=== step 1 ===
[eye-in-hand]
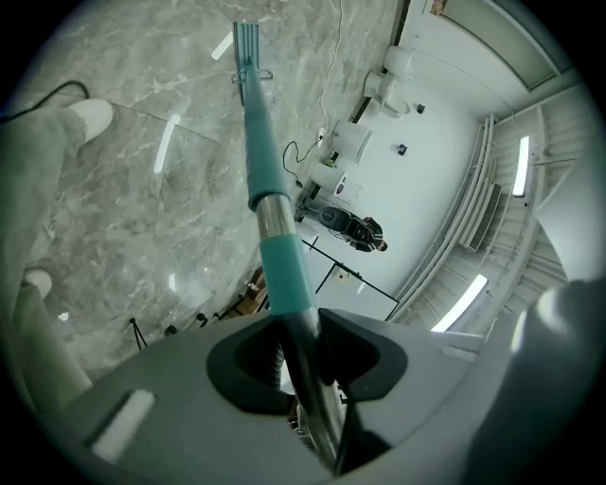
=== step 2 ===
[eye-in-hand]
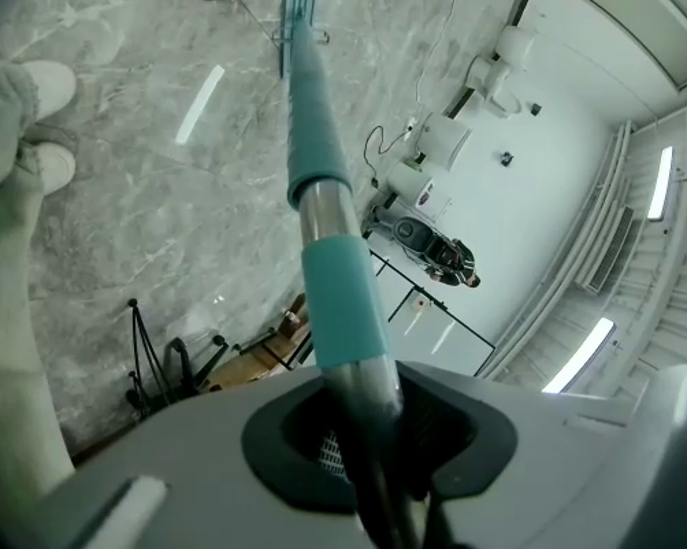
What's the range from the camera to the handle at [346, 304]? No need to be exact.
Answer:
0.1 m
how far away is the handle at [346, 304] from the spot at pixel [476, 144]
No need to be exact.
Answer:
3.3 m
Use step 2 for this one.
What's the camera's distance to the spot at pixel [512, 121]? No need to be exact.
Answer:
1.9 m
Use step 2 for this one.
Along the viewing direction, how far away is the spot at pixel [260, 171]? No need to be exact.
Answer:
0.7 m
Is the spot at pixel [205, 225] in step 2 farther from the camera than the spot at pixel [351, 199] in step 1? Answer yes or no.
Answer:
No
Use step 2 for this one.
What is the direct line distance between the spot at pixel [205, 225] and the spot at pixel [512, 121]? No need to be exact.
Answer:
3.7 m
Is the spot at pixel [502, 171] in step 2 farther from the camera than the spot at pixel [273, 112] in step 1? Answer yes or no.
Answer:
Yes
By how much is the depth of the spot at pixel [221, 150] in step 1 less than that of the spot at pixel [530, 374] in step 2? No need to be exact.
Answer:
1.3 m
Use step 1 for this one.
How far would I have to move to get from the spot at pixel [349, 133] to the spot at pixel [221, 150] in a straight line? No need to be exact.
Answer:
1.7 m
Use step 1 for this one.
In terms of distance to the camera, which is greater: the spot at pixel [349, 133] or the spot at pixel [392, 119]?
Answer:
The spot at pixel [392, 119]
